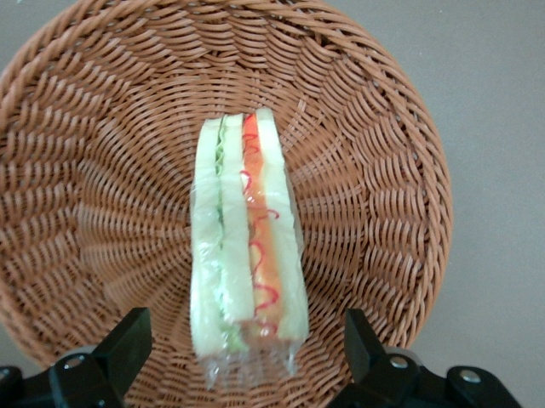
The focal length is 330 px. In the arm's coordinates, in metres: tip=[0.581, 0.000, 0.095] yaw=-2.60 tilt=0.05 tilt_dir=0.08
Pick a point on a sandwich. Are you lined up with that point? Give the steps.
Sandwich: pixel (246, 246)
Going straight down, the gripper lands at: (250, 314)
Gap right in the picture ≈ 0.000 m
Gap up in the picture ≈ 0.037 m
Picture right, in the arm's axes = (cos(yaw), sin(yaw)) = (cos(-2.60), sin(-2.60)) = (-0.857, -0.516)
Picture up, in the arm's axes = (-sin(yaw), cos(yaw)) = (0.516, -0.857)
Move = gap right * picture right + gap up * picture up = 0.000 * (-0.857, -0.516) + 0.037 * (0.516, -0.857) = (0.019, -0.032) m
New position = tip + move = (0.581, 0.000) + (0.019, -0.032) = (0.600, -0.032) m
Distance to move = sqrt(0.019^2 + (-0.032)^2) = 0.037 m
Lined up (within 0.02 m)? 0.037 >= 0.02, so no
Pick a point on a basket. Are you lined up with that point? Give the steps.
Basket: pixel (383, 170)
Going straight down, the gripper lands at: (250, 314)
Gap right in the picture ≈ 0.082 m
Gap up in the picture ≈ 0.069 m
Picture right, in the arm's axes = (cos(yaw), sin(yaw)) = (cos(-2.60), sin(-2.60)) = (-0.857, -0.516)
Picture up, in the arm's axes = (-sin(yaw), cos(yaw)) = (0.516, -0.857)
Move = gap right * picture right + gap up * picture up = 0.082 * (-0.857, -0.516) + 0.069 * (0.516, -0.857) = (-0.035, -0.101) m
New position = tip + move = (0.581, 0.000) + (-0.035, -0.101) = (0.546, -0.101) m
Distance to move = sqrt((-0.035)^2 + (-0.101)^2) = 0.107 m
Lined up (within 0.02 m)? 0.107 >= 0.02, so no
